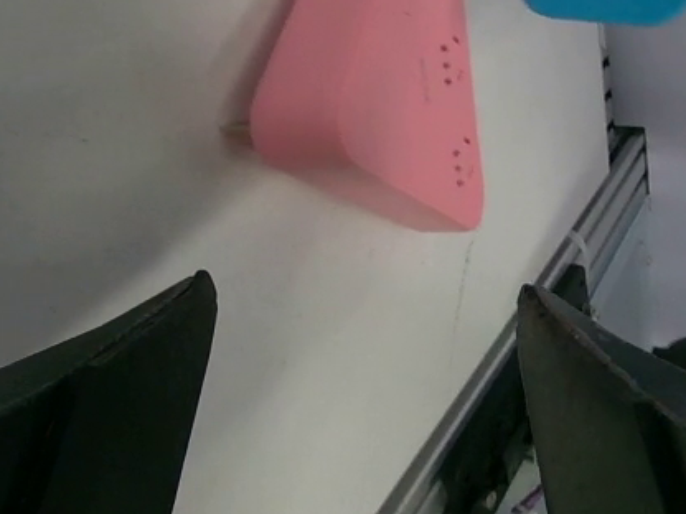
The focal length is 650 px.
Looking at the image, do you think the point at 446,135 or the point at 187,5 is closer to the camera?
the point at 187,5

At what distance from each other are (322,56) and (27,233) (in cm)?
9.2

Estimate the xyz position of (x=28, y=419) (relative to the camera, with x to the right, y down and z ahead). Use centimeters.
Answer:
(-3.6, 1.9, 7.8)

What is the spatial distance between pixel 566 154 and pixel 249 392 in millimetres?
302

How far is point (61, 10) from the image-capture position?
0.162 metres

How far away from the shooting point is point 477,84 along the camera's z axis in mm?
326

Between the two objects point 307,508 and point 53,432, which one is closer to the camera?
point 53,432

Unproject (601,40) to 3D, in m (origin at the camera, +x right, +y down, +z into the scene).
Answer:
(0.212, -0.178, 0.506)

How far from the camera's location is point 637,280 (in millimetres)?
615

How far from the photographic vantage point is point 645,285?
64.1 cm

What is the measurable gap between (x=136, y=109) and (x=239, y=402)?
10.7cm

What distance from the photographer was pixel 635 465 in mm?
77

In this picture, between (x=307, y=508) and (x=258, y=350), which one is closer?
(x=258, y=350)

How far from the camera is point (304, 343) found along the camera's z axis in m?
0.253

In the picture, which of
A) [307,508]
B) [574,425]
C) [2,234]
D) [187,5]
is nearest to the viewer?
[574,425]

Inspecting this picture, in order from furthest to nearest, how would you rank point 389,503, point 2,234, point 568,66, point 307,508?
point 568,66
point 389,503
point 307,508
point 2,234

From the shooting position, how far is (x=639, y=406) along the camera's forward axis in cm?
7.9

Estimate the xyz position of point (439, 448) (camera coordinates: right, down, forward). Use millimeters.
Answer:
(52, 103, 349)

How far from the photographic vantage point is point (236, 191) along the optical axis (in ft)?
0.704

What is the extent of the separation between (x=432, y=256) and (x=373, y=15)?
0.493 feet

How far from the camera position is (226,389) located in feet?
0.740

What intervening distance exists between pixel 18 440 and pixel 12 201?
0.333 ft

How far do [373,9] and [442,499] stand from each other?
0.270 metres
